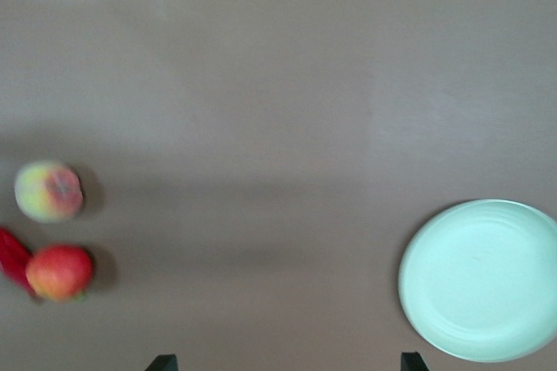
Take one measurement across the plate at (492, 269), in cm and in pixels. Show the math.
Actual size ≈ 22.5 cm
Edge pixels: (490, 199), (490, 361)
Apparent size = 361 − 199 = 162 px
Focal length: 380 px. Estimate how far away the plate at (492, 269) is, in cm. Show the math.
Depth = focal length × actual size / apparent size = 380 × 22.5 / 162 = 52.8 cm
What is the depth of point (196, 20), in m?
0.498
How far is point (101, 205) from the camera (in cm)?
56.1
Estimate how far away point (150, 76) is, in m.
0.518
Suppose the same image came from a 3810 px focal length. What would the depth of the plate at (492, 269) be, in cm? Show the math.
Depth = focal length × actual size / apparent size = 3810 × 22.5 / 162 = 529.2 cm
